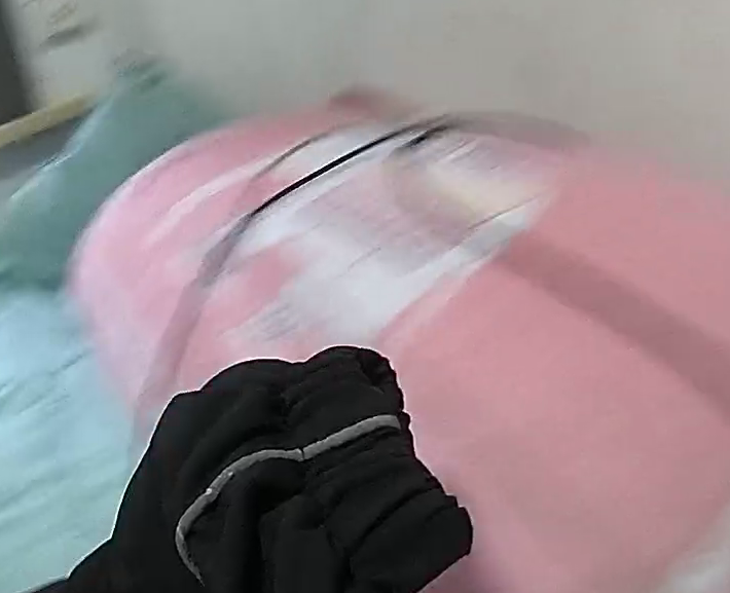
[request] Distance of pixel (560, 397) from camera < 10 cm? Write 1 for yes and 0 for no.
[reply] 0
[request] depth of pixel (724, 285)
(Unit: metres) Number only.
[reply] 0.238
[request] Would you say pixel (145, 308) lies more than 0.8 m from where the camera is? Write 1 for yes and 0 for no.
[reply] 0
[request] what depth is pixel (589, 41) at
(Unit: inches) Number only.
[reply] 19.2
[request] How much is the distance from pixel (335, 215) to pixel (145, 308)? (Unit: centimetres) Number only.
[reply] 17.2
